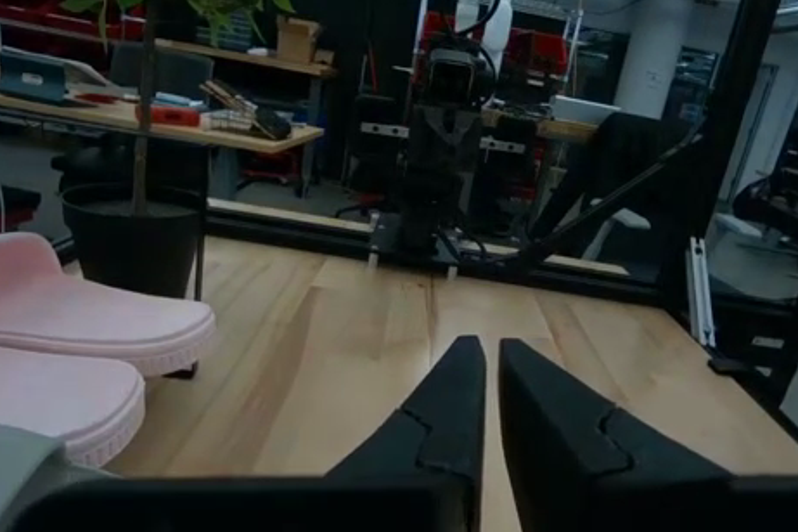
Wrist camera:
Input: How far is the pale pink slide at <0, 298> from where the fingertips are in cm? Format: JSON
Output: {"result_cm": 37.6}
